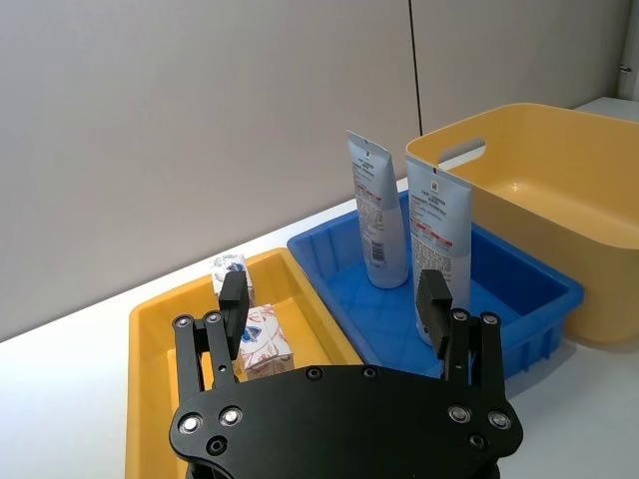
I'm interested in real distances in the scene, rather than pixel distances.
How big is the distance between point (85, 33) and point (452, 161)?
49.5 cm

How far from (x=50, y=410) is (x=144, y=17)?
43.4 centimetres

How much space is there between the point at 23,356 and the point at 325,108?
0.499m

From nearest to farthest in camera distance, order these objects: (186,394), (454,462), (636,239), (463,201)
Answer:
(454,462)
(186,394)
(463,201)
(636,239)

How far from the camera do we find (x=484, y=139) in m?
0.479

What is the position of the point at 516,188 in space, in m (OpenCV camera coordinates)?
(0.254, -0.066, 0.501)

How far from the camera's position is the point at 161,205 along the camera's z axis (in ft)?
1.709

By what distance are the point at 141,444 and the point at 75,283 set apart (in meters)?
0.314

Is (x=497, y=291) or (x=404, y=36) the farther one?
(x=404, y=36)

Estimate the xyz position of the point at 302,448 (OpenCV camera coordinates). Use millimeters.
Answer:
(-4, 51, 95)

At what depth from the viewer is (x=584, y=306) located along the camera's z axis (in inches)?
12.46

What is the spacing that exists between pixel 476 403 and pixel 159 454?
0.284 meters

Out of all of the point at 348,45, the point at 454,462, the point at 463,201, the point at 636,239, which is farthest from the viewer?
the point at 348,45

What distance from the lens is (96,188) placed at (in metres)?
0.474

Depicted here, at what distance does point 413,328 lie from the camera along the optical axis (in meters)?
0.397

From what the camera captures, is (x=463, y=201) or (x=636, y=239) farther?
(x=636, y=239)

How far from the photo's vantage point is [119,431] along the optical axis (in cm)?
37.4

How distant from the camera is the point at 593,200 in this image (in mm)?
431

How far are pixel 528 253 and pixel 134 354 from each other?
364 mm

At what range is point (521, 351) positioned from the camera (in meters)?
0.305

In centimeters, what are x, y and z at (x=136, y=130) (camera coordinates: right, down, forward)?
(-22.0, -13.2, 47.0)

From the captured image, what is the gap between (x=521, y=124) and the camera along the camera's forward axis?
47.0 cm
